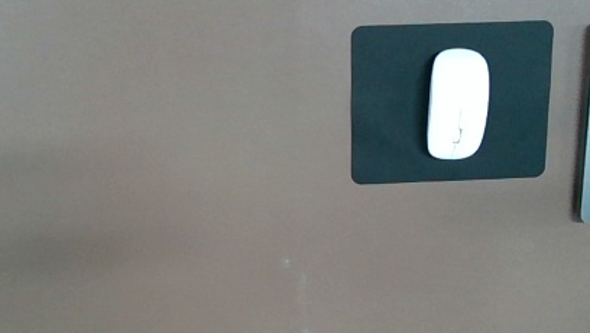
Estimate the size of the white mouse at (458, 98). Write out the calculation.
True size ≈ 11.1 cm
Opposite edges: (454, 158), (462, 48)
Apparent size = √((462 − 454)² + (158 − 48)²) = 110 px
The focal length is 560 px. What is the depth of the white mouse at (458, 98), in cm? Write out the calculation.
Distance = focal length × true size ÷ apparent size = 560 × 11.1 ÷ 110 = 56.5 cm
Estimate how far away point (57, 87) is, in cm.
56.3
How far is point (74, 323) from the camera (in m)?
0.607
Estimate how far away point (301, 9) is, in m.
0.556
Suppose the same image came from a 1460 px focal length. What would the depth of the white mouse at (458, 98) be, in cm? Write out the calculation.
Distance = focal length × true size ÷ apparent size = 1460 × 11.1 ÷ 110 = 147.3 cm
